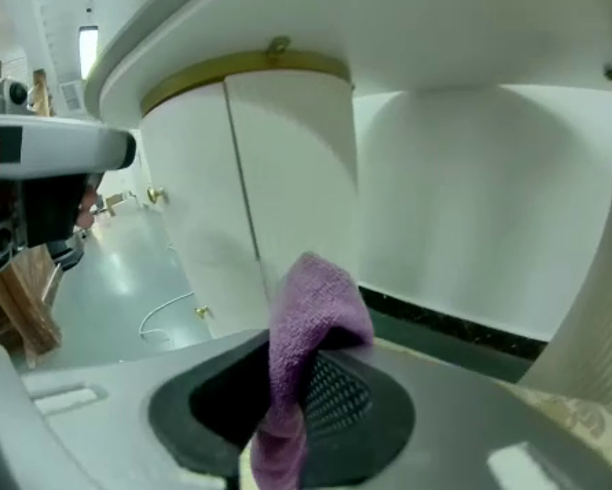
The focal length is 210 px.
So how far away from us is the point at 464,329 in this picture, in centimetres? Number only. 58.7
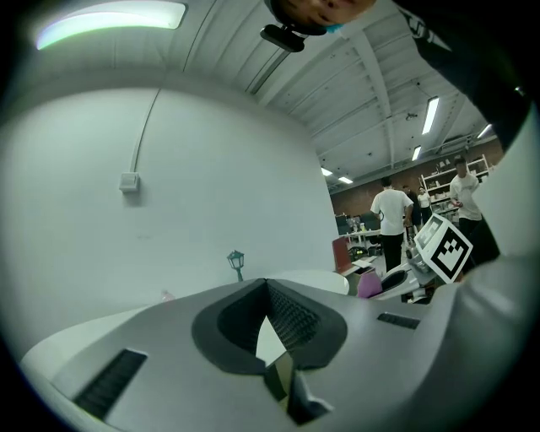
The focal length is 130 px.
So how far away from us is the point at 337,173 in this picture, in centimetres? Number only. 400.4
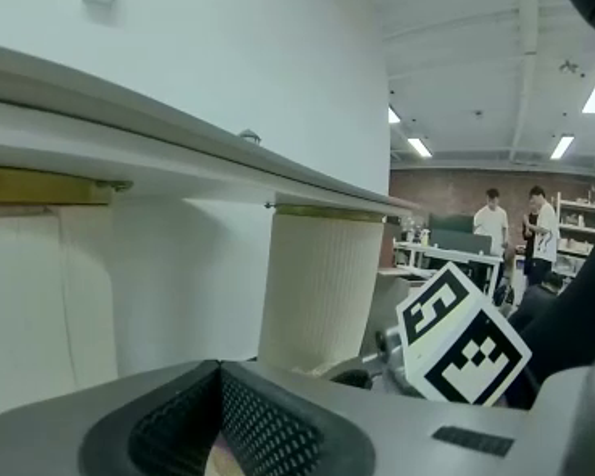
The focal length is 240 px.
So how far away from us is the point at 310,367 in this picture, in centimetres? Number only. 55.6
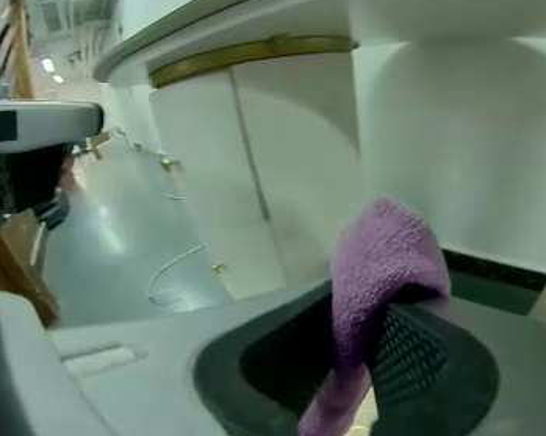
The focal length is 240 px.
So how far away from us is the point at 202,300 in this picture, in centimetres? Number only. 92.4
